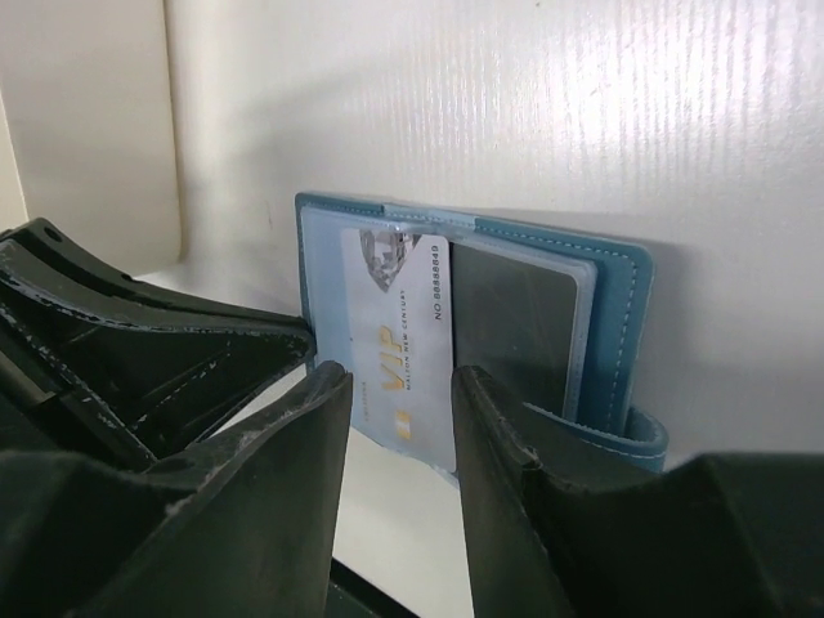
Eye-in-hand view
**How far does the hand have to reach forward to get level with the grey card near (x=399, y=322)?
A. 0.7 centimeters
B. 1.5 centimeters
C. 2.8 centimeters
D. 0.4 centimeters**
C. 2.8 centimeters

